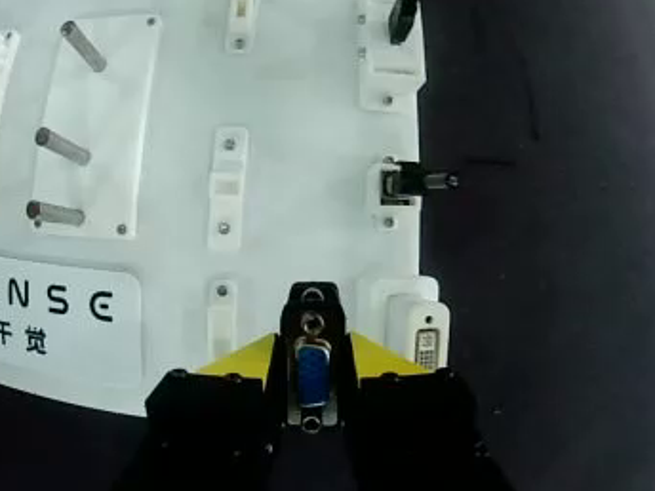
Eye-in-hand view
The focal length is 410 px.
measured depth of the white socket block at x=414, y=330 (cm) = 13.8
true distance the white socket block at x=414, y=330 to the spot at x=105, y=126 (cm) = 16.8
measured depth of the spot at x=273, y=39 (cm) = 18.8
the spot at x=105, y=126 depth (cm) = 17.2
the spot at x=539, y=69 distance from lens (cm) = 22.0
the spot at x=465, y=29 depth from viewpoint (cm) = 21.2
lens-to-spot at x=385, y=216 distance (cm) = 19.4
